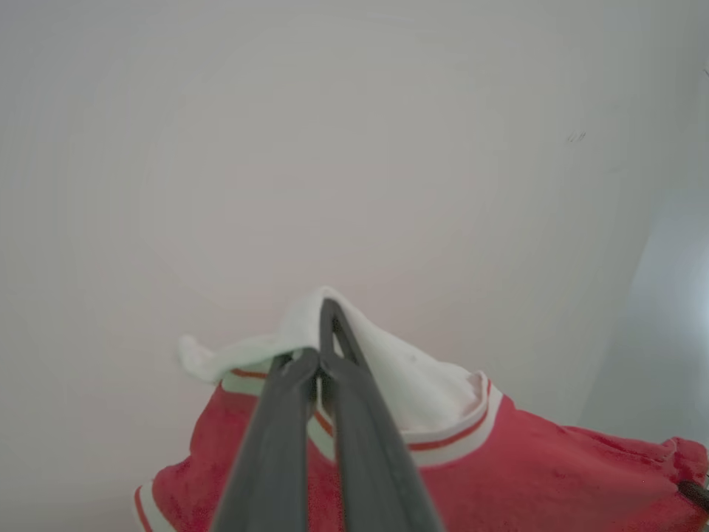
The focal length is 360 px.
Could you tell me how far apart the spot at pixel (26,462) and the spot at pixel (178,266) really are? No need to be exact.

Around 19cm.

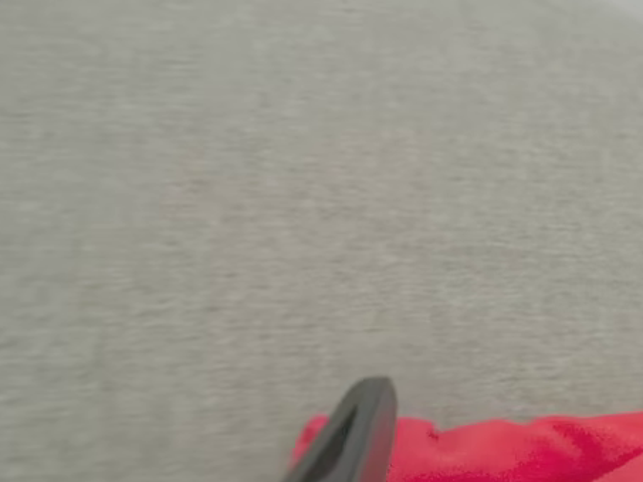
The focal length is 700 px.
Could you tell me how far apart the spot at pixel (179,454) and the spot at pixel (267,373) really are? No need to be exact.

Around 3cm.

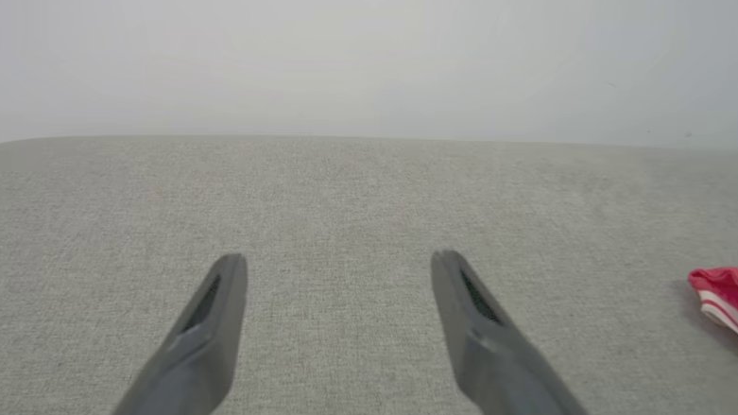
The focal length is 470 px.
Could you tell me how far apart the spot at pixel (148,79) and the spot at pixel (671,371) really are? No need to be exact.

Around 59cm.

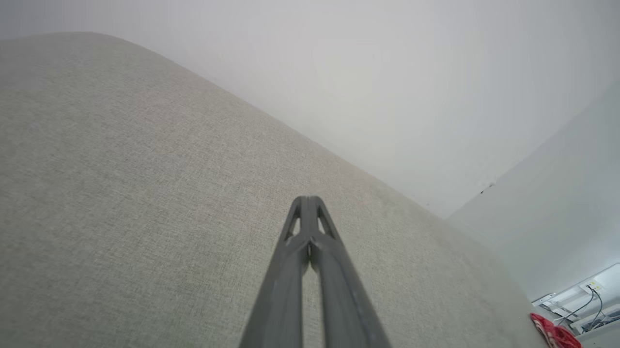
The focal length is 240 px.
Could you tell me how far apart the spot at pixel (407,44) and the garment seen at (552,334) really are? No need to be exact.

Around 64cm.

